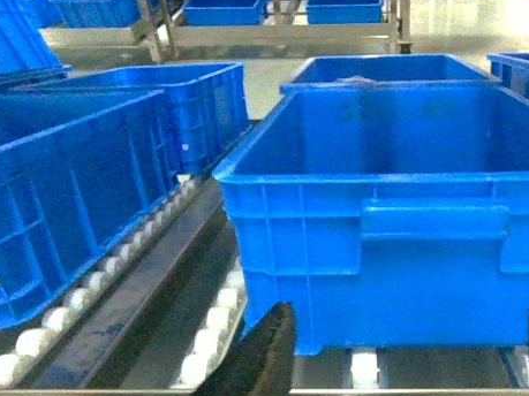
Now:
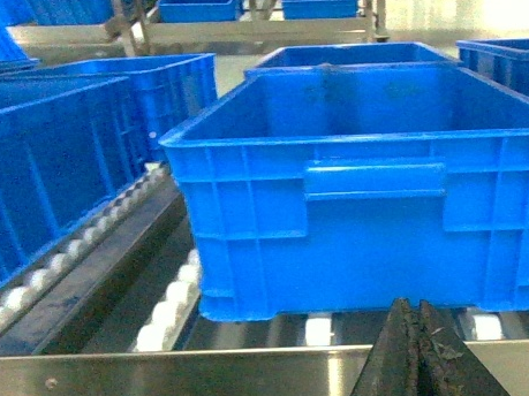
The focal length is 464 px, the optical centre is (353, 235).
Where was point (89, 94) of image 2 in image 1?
[127, 110]
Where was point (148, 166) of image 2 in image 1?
[179, 178]
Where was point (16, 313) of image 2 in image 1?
[58, 335]
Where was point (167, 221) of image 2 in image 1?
[203, 240]
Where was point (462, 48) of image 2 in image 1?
[495, 62]
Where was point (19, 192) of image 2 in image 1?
[61, 212]
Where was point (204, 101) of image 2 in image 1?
[234, 111]
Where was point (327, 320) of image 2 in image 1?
[373, 355]
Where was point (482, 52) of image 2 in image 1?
[517, 67]
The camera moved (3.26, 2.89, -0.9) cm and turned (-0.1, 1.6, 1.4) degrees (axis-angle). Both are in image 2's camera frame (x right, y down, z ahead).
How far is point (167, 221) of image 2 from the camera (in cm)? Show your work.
Match in image 1: (203, 240)
Lens distortion: small
Corrected for the turn = (203, 240) rotated by (0.1, -1.6, -1.4) degrees = (189, 243)
Disparity in x = 189 − 167 = 22 px
Pixels from centre = 189 − 353 = -164 px
Depth = (focal length × move right − pixels from centre × move ahead) ÷ disparity = (464 × 3.26 − (-164) × (-0.9)) ÷ 22 = (1512.64 − 147.6) ÷ 22 = 1365.04 ÷ 22 = 62.0 cm
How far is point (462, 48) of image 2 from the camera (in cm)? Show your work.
Match in image 1: (495, 62)
Lens distortion: small
Corrected for the turn = (495, 62) rotated by (0.1, -1.6, -1.4) degrees = (477, 59)
Disparity in x = 477 − 462 = 15 px
Pixels from centre = 477 − 353 = 124 px
Depth = (focal length × move right − pixels from centre × move ahead) ÷ disparity = (464 × 3.26 − 124 × (-0.9)) ÷ 15 = (1512.64 − (-111.6)) ÷ 15 = 1624.24 ÷ 15 = 108.3 cm
